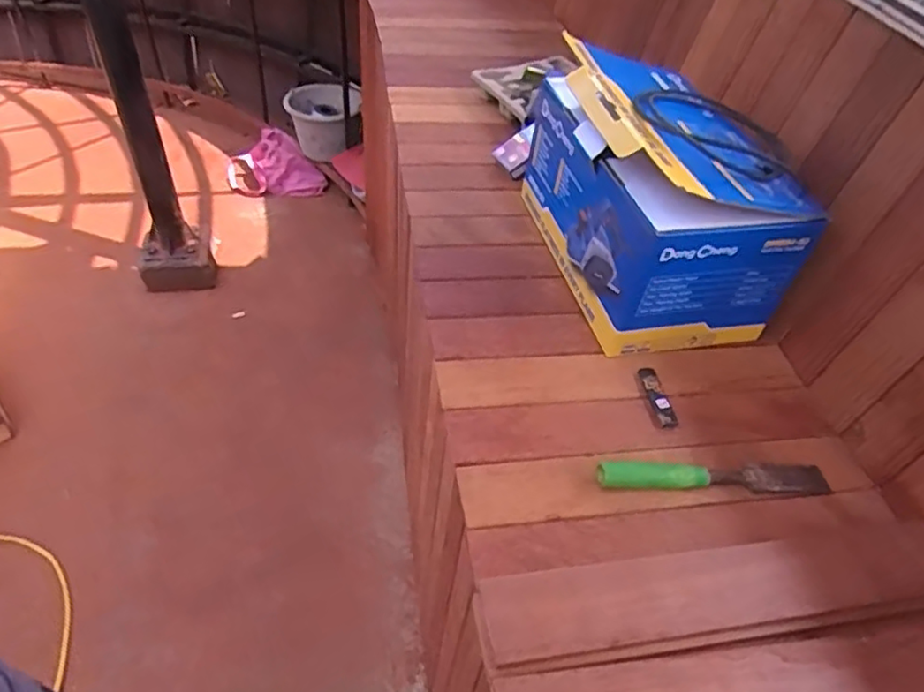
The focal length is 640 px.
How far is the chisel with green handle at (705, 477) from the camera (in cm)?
62.1
